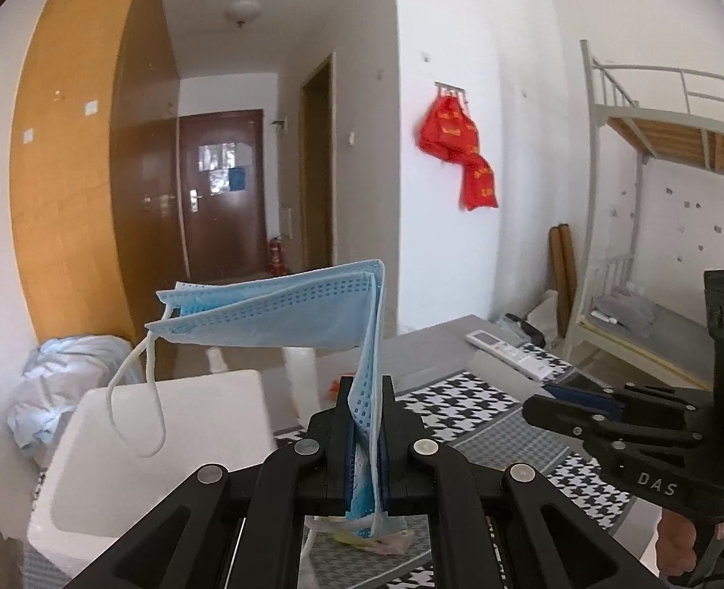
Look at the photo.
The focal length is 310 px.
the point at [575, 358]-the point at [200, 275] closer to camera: the point at [575, 358]
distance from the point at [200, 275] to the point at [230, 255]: 0.45 m
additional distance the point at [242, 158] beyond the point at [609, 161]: 1.70 m
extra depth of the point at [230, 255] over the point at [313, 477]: 3.48 m
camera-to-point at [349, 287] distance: 0.11 m
